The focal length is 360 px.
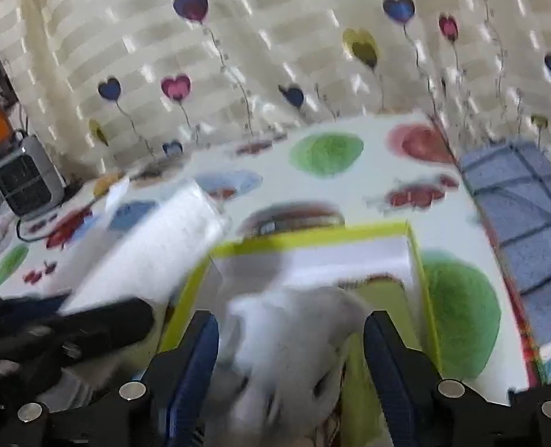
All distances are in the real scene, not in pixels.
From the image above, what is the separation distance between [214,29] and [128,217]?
34.8cm

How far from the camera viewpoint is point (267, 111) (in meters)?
0.613

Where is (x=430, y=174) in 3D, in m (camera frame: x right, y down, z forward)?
(0.143, -0.046, 0.311)

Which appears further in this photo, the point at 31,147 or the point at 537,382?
the point at 31,147

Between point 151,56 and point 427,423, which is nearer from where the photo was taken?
point 427,423

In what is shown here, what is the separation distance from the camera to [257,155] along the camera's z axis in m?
0.446

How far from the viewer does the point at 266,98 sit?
1.964ft

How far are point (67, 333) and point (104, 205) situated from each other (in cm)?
41.6

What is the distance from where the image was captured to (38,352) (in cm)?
8.5

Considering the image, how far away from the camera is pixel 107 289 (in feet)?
0.436

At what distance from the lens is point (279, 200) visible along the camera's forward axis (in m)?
0.352

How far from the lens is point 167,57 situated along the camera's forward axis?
552 mm

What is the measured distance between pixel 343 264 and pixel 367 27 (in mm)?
415

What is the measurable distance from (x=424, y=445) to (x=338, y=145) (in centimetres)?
37.2

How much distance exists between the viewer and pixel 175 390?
0.075 meters

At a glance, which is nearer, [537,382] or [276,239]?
[537,382]

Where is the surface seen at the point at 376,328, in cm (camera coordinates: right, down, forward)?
(3.1, 3.2, 10.5)
